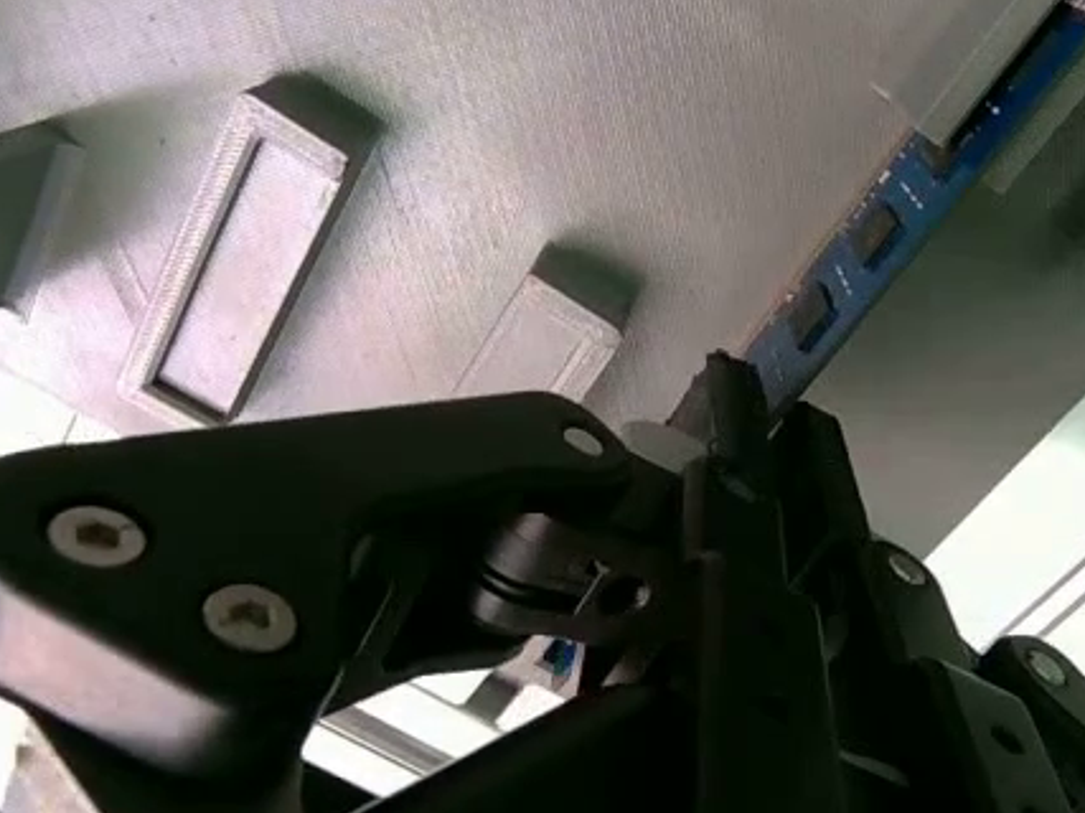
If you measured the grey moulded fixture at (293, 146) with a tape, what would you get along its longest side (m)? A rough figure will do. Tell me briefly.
Around 0.06 meters long.
